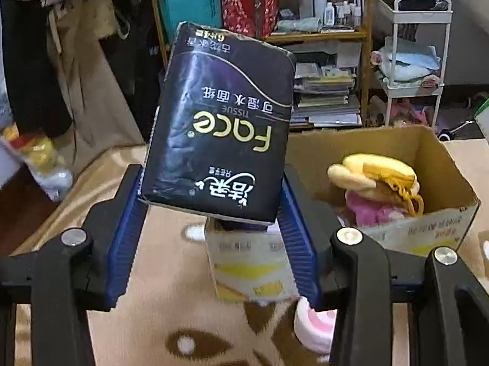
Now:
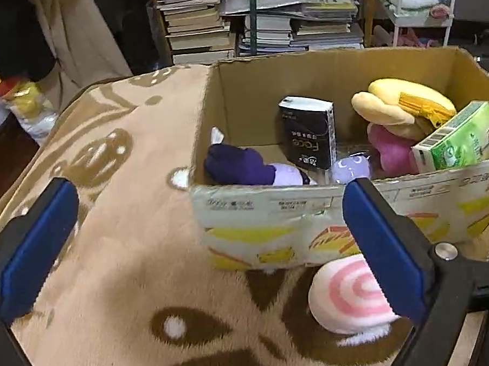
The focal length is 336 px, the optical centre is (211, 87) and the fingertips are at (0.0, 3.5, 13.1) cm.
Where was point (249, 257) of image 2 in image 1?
[247, 290]
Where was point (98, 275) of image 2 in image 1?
[122, 303]
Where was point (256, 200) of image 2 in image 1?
[253, 242]
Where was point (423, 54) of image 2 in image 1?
[392, 132]
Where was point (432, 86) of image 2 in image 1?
[396, 157]
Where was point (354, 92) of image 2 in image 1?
[331, 164]
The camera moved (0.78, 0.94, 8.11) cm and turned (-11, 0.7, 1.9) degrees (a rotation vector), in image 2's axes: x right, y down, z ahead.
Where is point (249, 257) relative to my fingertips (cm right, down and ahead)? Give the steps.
Same point in image 1: (247, 290)
Lens distortion: too large to triangulate
Estimated depth ≈ 21.9 cm
Right of the camera ≈ 2.8 cm
Down from the camera ≈ 12.3 cm
From the fingertips = (right, down, depth) − fingertips = (2.8, 12.3, 21.9) − (0.0, 3.5, 13.1) = (2.8, 8.8, 8.8) cm
Between the fingers? no
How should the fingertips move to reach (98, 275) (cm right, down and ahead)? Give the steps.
Same point in image 1: (122, 303)
Lens distortion: too large to triangulate
Estimated depth ≈ 24.7 cm
Right of the camera ≈ -9.8 cm
Down from the camera ≈ 16.4 cm
From the fingertips = (right, down, depth) − fingertips = (-9.8, 16.4, 24.7) − (0.0, 3.5, 13.1) = (-9.8, 12.9, 11.6) cm
Between the fingers? no
